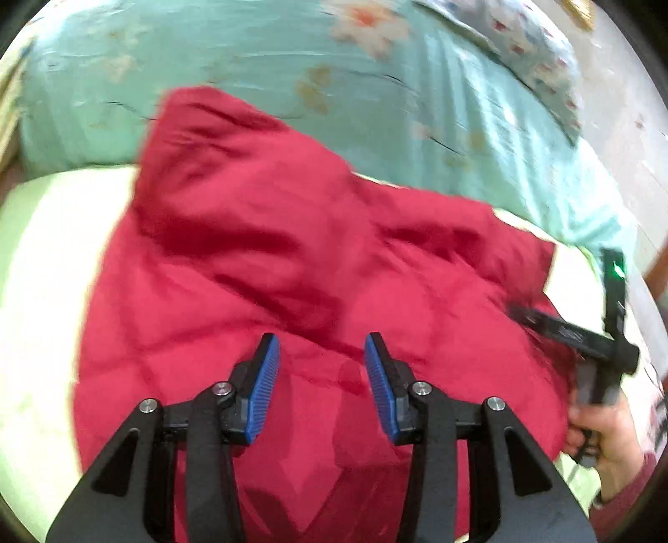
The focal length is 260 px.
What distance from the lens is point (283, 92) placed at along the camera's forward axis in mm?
239

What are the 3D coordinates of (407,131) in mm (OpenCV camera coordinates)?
(116, -194, 302)

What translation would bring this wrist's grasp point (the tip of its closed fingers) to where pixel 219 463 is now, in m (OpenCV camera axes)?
(-0.024, 0.010, -0.085)

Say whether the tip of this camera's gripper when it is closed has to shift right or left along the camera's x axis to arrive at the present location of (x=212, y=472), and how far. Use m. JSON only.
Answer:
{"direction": "left", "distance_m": 0.025}

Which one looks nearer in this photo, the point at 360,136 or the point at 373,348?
the point at 373,348

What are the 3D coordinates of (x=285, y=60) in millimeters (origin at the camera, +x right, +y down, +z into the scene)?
(-41, -233, 209)

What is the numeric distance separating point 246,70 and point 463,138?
31.7 centimetres

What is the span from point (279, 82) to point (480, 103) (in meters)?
0.291

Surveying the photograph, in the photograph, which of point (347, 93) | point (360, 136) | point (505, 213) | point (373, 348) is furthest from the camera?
point (505, 213)

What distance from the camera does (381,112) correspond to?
0.276m

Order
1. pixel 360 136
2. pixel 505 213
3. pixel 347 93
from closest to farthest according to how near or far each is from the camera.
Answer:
pixel 347 93, pixel 360 136, pixel 505 213

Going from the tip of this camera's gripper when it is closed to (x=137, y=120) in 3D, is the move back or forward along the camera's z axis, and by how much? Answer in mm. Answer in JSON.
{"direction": "forward", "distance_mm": 90}

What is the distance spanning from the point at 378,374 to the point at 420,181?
0.362 metres

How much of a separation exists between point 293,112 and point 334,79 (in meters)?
0.063

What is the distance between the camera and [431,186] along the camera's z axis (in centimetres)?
38.0

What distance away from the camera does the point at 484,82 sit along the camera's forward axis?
0.252 m

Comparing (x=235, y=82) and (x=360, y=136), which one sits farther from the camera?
(x=360, y=136)

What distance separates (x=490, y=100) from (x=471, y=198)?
0.186m

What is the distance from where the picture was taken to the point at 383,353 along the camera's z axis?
0.098 meters

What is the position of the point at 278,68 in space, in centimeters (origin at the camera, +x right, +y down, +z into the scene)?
(-5.0, -22.7, 21.5)

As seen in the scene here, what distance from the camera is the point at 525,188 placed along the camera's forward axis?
0.393 metres

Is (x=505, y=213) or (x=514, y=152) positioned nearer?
(x=514, y=152)

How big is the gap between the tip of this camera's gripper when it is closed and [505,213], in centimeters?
49.4

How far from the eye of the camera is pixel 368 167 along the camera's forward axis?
342 millimetres

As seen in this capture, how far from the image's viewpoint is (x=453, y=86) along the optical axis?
0.250m

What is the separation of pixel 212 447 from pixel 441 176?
43.4 cm

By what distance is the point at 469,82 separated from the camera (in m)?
0.247
